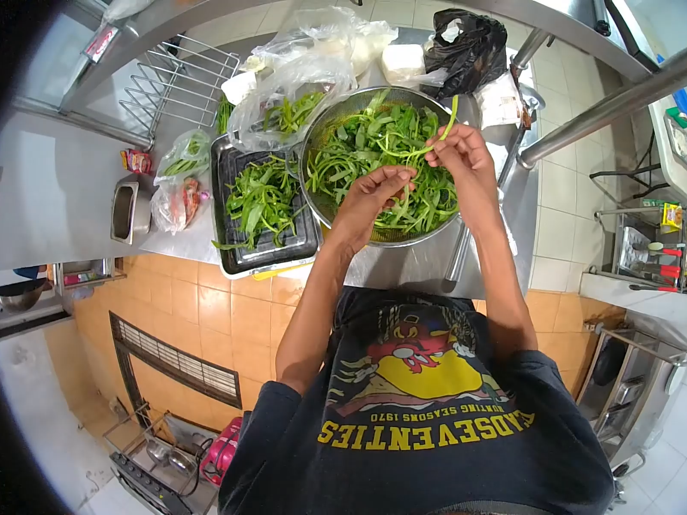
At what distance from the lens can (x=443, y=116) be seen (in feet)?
1.376

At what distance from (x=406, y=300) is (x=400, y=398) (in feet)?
0.821

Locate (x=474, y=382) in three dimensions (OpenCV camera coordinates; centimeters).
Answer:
(14.6, 14.6, 25.2)

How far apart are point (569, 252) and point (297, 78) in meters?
1.695

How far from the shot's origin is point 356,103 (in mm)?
499

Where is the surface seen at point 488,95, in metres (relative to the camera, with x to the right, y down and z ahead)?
(0.299, -0.356, 0.427)

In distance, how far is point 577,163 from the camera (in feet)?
3.743

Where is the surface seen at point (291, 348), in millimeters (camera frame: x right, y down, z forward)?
(-80, 132, 367)

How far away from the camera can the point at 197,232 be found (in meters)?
0.635

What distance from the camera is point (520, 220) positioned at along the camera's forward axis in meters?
0.484

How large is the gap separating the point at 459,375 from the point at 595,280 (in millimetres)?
1552

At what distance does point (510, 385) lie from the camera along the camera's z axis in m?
0.272

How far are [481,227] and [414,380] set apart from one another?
0.199m

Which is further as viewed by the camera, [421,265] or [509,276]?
[421,265]

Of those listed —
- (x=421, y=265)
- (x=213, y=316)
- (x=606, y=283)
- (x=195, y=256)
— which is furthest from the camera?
(x=213, y=316)

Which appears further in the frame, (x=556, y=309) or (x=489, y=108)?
(x=556, y=309)

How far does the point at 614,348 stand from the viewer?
889 millimetres

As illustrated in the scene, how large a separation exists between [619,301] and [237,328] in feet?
7.658

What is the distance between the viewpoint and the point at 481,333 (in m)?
0.393

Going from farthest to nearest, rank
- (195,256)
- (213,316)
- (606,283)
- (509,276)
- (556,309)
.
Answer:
(213,316) > (556,309) > (606,283) > (195,256) > (509,276)

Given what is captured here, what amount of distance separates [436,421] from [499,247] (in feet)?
0.704

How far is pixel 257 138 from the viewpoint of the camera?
47.3 cm

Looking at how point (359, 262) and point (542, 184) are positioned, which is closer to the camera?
point (359, 262)
